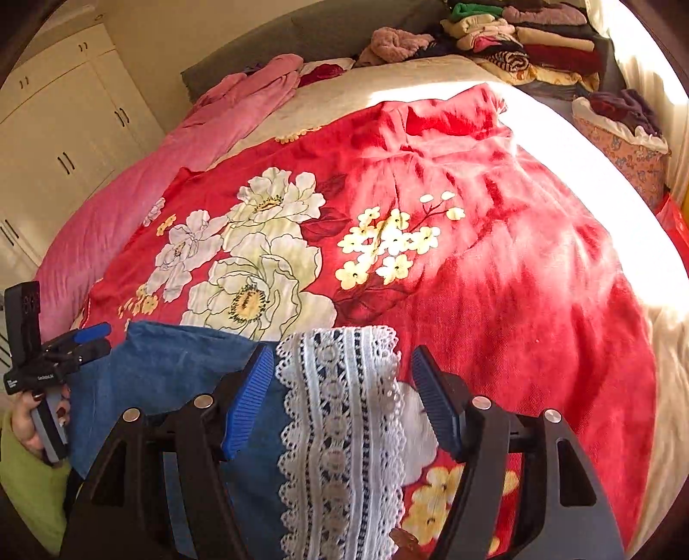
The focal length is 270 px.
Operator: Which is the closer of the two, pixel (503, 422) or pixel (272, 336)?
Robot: Pixel (503, 422)
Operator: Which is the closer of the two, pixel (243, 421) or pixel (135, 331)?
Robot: Pixel (243, 421)
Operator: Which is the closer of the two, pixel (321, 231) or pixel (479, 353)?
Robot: Pixel (479, 353)
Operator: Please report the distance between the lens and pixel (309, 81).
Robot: 122.3 centimetres
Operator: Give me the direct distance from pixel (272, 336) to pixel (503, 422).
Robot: 17.4 centimetres
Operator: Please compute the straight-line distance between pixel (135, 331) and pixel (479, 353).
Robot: 33.5 centimetres
